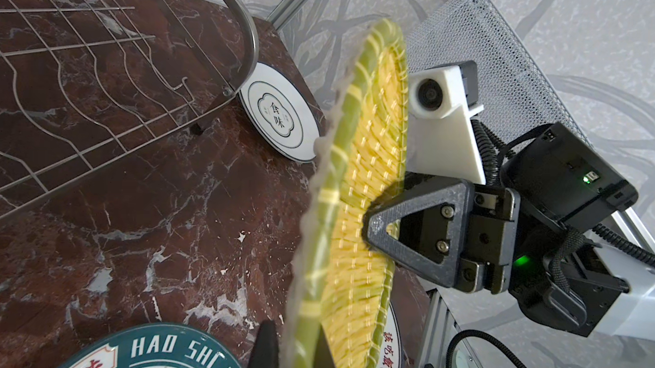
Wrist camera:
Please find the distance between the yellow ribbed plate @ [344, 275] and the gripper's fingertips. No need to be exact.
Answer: 68mm
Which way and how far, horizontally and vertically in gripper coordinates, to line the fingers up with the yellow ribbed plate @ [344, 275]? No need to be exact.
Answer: right 23mm, down 32mm
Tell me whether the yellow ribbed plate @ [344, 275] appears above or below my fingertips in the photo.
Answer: above
